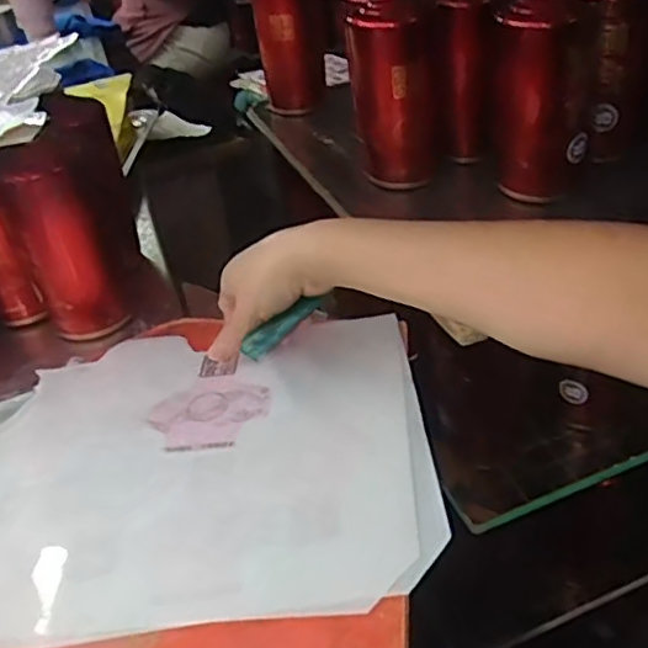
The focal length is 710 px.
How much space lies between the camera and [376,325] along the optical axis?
587 mm

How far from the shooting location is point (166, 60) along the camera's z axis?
2.07 meters

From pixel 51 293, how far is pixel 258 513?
0.29 meters

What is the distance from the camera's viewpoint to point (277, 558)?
0.42 m

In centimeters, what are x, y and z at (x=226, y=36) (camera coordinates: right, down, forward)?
(-30.3, -89.0, 213.3)

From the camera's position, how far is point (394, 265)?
17.58 inches

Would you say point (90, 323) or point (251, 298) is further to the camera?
point (90, 323)

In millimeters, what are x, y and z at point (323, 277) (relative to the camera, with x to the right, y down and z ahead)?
(0, -33, 491)

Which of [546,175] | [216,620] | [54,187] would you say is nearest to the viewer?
[216,620]

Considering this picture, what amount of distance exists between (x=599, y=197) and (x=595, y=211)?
14 mm

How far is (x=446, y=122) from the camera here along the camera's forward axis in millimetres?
681

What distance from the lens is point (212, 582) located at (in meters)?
0.41

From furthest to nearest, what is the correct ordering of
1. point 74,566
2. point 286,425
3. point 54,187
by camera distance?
point 54,187 → point 286,425 → point 74,566

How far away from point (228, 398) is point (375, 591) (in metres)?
0.19

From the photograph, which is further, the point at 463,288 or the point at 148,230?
the point at 148,230

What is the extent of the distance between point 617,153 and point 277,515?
0.48m

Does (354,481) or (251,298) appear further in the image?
(251,298)

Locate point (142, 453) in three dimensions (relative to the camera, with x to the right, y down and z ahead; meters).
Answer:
(-0.124, 0.088, 0.504)

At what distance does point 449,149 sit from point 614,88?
0.542 feet

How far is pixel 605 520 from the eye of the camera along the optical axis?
0.82 meters

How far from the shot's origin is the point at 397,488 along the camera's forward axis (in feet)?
1.47

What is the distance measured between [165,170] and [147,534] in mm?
1357

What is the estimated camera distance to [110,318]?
2.150 feet
